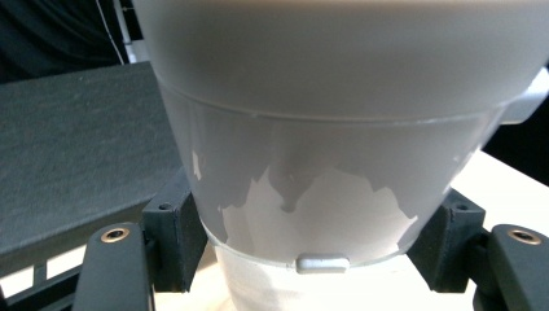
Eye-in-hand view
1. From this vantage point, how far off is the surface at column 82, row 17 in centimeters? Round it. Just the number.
173
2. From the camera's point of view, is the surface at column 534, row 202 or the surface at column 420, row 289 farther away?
surface at column 534, row 202
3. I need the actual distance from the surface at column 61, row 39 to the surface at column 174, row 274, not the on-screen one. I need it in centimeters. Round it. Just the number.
225
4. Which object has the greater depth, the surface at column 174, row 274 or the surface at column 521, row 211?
surface at column 521, row 211
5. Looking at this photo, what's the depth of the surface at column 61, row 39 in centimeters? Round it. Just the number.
174
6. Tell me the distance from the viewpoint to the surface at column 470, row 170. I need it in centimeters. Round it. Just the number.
48
